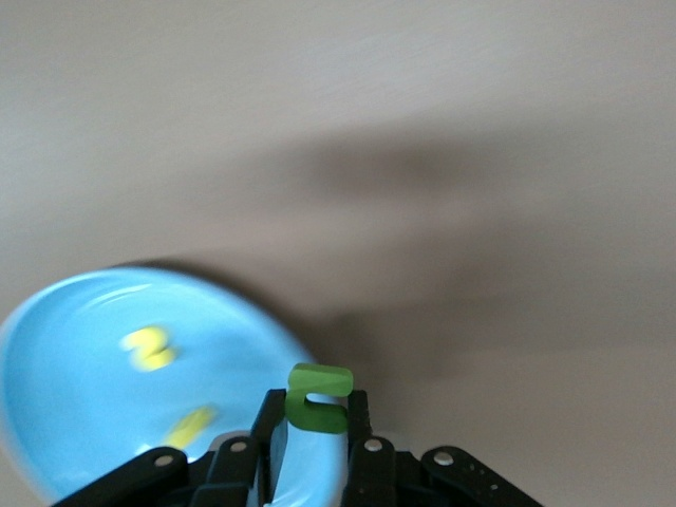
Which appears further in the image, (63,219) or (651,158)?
(63,219)

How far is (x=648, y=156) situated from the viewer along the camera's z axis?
17.2 centimetres

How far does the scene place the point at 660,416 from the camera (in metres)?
0.211

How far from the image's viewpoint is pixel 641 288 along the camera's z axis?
191mm

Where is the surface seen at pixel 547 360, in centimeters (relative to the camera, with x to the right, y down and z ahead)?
(10.6, 5.3, 20.9)

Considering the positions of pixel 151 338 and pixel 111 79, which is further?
pixel 151 338

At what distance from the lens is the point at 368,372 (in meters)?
0.224

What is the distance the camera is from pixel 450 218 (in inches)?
7.52

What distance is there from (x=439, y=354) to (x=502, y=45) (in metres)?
0.147

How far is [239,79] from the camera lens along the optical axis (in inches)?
7.17

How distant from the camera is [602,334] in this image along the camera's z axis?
0.657ft

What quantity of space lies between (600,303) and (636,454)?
9.5 cm

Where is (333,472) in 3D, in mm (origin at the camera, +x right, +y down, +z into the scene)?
(-4, 116, 221)

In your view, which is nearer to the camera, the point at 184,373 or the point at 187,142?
the point at 187,142

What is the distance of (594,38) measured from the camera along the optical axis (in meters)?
0.161

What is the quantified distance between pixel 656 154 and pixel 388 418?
7.19 inches

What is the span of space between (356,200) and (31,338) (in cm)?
19.2

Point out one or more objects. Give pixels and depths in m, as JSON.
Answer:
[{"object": "blue plate", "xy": [64, 370], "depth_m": 0.234}]
